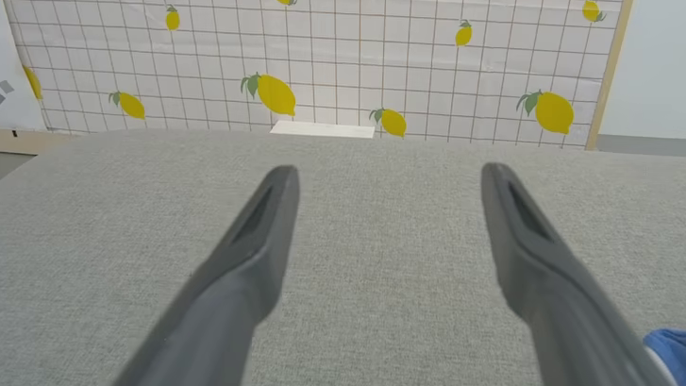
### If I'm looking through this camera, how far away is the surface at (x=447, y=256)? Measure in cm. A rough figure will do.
31 cm

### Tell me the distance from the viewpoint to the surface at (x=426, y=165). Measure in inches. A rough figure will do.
17 in

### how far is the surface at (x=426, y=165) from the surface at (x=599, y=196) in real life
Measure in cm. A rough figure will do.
15 cm

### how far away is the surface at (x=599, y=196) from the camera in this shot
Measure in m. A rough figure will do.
0.37 m

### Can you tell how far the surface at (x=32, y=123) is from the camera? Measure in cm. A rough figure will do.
115 cm

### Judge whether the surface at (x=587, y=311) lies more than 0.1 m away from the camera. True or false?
false

